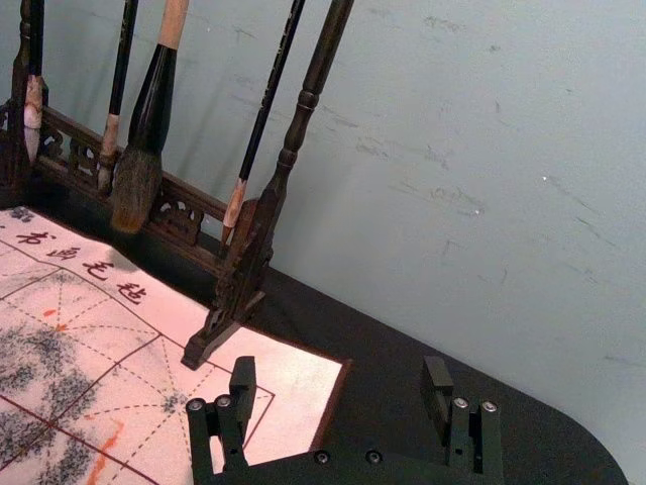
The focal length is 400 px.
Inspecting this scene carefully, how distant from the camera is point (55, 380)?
24.4cm

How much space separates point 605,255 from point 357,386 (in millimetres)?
250

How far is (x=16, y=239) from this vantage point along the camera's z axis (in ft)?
1.116

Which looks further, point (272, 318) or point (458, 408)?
point (272, 318)

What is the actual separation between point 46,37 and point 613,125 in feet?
1.910

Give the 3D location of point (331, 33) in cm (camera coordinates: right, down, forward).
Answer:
(0.7, -12.3, 23.2)

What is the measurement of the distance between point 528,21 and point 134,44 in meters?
0.382

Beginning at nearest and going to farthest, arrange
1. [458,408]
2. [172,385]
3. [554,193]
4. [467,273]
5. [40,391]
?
[458,408] < [40,391] < [172,385] < [554,193] < [467,273]

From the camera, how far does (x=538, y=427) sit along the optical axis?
14.68 inches

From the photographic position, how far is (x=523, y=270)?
1.238 feet

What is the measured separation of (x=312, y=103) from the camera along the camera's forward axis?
0.251 metres

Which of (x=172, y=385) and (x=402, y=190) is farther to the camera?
(x=402, y=190)

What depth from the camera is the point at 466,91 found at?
0.344m

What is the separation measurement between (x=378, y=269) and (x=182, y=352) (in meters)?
0.209

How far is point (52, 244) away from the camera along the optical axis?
350mm

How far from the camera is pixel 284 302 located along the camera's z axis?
1.310 feet

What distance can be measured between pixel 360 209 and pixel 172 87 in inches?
8.17

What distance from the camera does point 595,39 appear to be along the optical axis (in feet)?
1.010

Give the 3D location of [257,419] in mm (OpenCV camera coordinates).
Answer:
(-43, 122, 273)

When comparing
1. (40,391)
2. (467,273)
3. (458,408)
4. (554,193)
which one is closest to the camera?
(458,408)

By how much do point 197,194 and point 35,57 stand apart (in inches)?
6.64

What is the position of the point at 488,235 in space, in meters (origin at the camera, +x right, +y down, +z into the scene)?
(0.159, -0.007, 0.377)

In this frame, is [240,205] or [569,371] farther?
[569,371]
